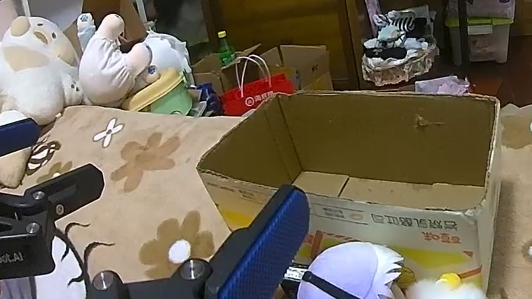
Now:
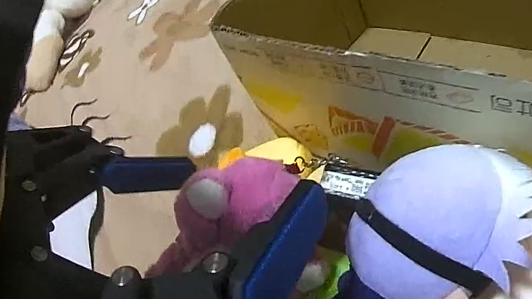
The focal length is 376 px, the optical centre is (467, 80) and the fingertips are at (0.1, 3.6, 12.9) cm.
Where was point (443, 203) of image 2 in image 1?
[348, 268]
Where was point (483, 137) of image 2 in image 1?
[373, 239]
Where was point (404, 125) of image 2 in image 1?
[328, 235]
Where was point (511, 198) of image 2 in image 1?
[382, 264]
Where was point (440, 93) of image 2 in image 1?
[345, 215]
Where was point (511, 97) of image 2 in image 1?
[382, 214]
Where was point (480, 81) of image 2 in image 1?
[364, 206]
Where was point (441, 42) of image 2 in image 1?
[356, 181]
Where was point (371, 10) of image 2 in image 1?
[304, 159]
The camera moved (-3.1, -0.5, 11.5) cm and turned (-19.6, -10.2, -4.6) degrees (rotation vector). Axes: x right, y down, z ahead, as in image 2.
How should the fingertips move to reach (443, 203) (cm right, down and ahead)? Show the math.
In image 1: (348, 268)
Lens distortion: too large to triangulate
Estimated depth: about 11.2 cm
Right of the camera = (x - centre x) * depth / focal length = (443 - 467) * 11.2 / 376 = -0.7 cm
Down from the camera = (y - centre y) * depth / focal length = (203 - 80) * 11.2 / 376 = 3.7 cm
From the fingertips = (right, down, depth) - fingertips = (-0.7, 3.7, 11.2) - (0.1, 3.6, 12.9) = (-0.8, 0.1, -1.7) cm
Is that point where the fingertips would close? yes
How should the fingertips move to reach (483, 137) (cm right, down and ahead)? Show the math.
In image 1: (373, 239)
Lens distortion: too large to triangulate
Estimated depth: about 15.7 cm
Right of the camera = (x - centre x) * depth / focal length = (483 - 467) * 15.7 / 376 = 0.7 cm
Down from the camera = (y - centre y) * depth / focal length = (137 - 80) * 15.7 / 376 = 2.4 cm
From the fingertips = (right, down, depth) - fingertips = (0.7, 2.4, 15.7) - (0.1, 3.6, 12.9) = (0.6, -1.2, 2.8) cm
Is that point where the fingertips would close? no
